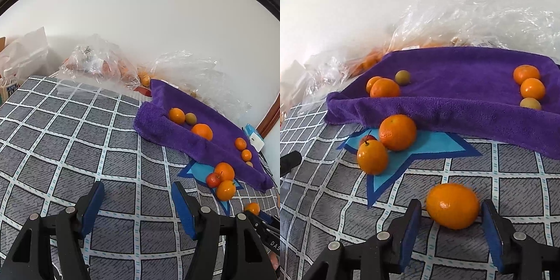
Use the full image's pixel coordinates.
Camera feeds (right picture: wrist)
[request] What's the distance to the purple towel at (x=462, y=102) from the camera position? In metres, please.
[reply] 0.150m.
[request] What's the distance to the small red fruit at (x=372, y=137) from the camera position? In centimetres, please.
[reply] 16.8cm.
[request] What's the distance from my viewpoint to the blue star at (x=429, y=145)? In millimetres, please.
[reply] 173mm.
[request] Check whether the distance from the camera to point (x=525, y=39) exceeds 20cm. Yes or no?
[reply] Yes.
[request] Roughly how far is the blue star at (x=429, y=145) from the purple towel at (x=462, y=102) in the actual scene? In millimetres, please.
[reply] 54mm.
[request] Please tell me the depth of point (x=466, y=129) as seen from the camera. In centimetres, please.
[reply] 16.3cm.
